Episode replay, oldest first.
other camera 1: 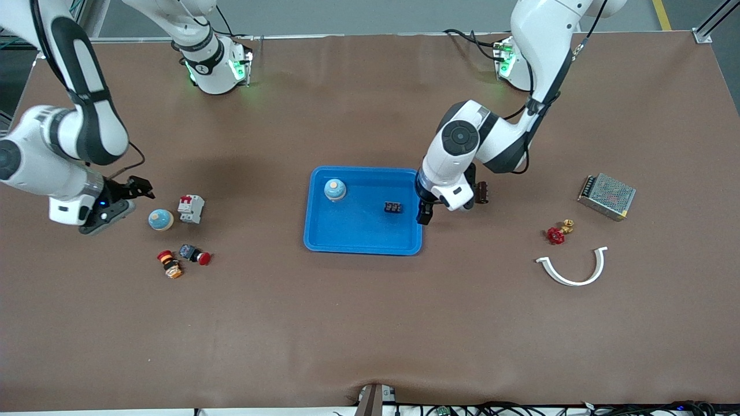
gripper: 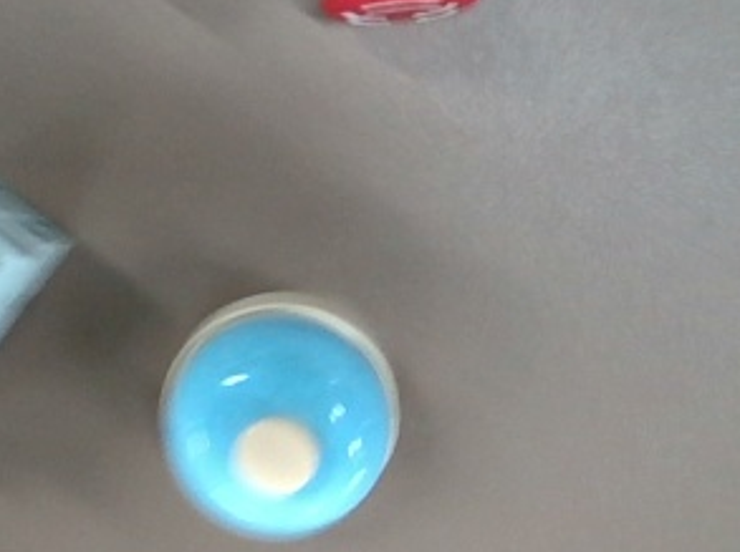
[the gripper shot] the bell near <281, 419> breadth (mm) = 63
